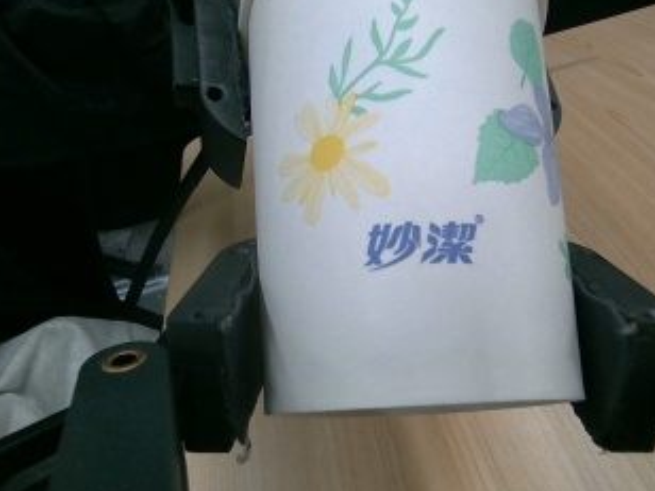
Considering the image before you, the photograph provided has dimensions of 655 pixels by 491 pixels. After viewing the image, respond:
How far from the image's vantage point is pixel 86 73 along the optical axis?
0.276 metres

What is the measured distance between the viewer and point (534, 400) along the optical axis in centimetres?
6.7

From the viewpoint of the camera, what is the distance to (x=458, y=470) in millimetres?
185

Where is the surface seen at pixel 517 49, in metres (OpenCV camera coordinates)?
(0.033, -0.034, 0.077)

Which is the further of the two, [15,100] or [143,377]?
[15,100]

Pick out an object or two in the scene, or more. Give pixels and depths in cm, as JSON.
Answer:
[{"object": "cup", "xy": [415, 205], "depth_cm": 7.0}]

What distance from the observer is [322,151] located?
0.076m

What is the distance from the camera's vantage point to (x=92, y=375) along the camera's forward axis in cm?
6.6

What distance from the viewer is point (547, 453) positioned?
0.180 meters

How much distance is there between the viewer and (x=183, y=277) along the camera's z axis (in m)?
0.316

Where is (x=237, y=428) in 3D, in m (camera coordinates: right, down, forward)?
(-0.014, 0.028, 0.073)

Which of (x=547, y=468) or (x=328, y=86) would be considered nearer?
(x=328, y=86)

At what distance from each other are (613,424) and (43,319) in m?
0.358

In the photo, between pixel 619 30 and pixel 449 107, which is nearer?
pixel 449 107

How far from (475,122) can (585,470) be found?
0.167 m

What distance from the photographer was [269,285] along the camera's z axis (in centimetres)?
8.1

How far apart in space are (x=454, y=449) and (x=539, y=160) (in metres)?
0.155

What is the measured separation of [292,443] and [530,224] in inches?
6.91
